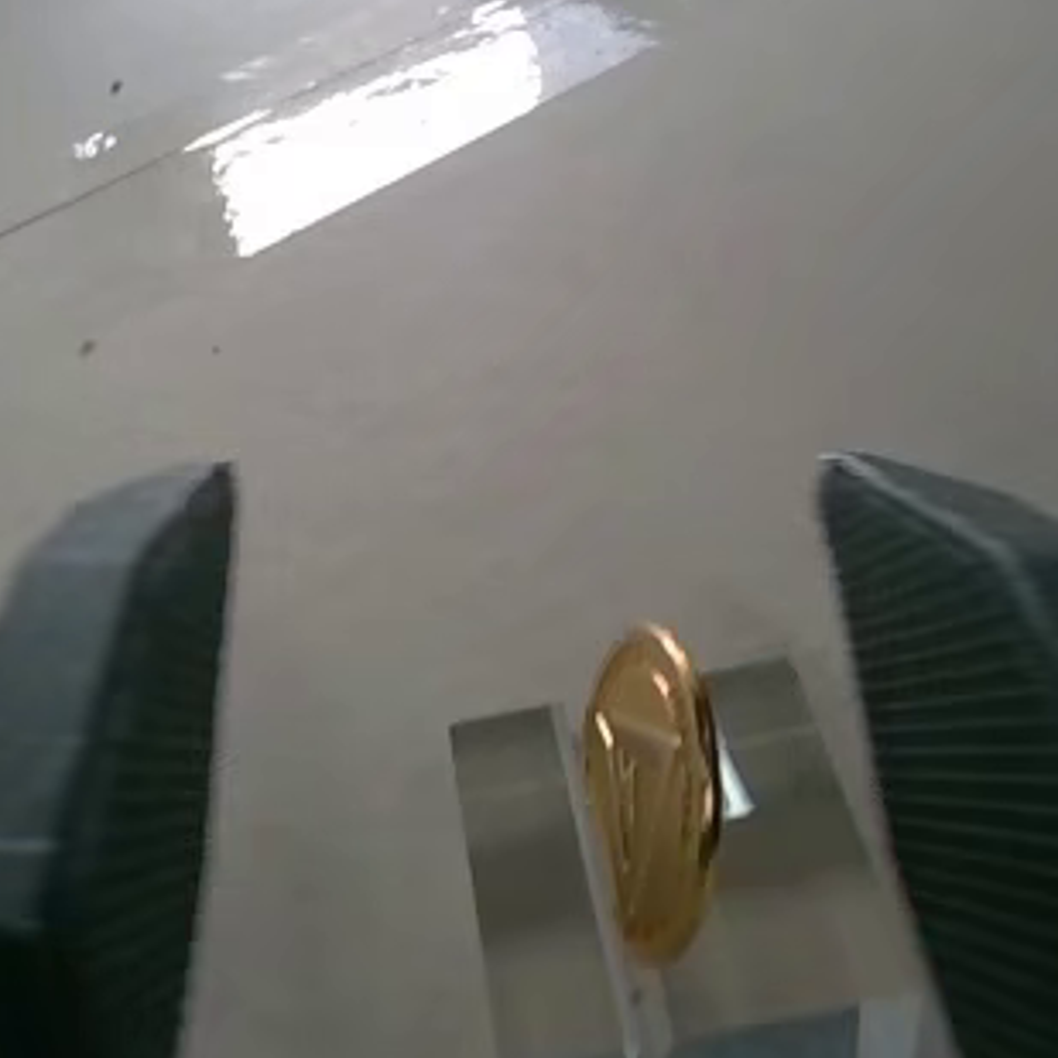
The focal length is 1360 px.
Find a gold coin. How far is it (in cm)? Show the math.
Position in the image: (652, 727)
Edge pixels: (638, 628), (668, 959)
Span in pixels = sqrt((668 - 638)^2 + (959 - 628)^2) = 332 px
Actual span ≈ 2.4 cm
Depth = focal length * actual span / span in pixels = 1360 * 2.4 / 332 = 9.8 cm
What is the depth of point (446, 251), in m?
0.191
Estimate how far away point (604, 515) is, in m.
0.143
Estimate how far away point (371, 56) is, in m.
0.242
